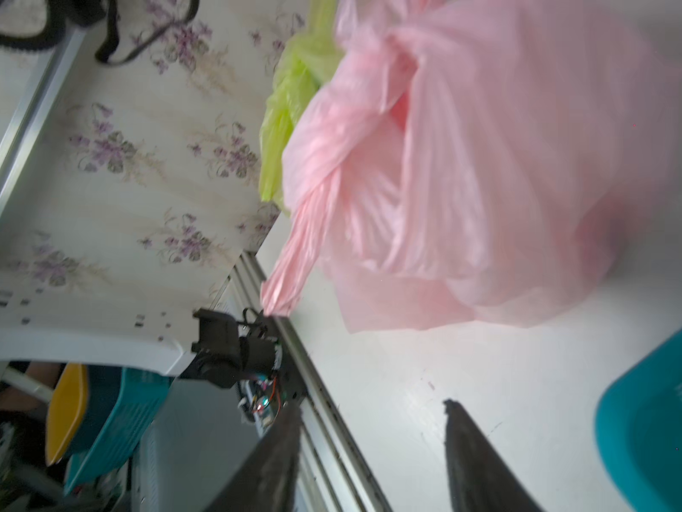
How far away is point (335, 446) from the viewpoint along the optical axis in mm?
373

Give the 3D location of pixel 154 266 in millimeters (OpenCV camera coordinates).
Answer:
(-397, 20, 660)

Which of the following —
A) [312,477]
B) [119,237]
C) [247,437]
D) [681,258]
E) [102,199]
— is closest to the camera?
[681,258]

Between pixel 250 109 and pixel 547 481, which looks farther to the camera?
pixel 250 109

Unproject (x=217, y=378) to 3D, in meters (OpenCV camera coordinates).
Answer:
(-0.165, 0.154, 0.408)

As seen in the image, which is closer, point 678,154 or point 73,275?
point 678,154

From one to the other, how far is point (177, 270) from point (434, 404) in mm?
618

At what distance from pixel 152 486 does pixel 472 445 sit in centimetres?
85.4

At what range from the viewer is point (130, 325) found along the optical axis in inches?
13.72

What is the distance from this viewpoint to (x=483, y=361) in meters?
0.277

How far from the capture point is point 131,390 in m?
0.678

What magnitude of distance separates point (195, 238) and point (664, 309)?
0.749 meters

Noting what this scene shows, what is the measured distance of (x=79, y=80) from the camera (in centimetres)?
48.6

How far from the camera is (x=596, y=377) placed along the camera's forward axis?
21.3cm

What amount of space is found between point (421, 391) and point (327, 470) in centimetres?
16.4

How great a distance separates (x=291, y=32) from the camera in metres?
0.587

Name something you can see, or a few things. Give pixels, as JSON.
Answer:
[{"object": "pink bag", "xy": [465, 155]}]

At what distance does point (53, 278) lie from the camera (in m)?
0.586
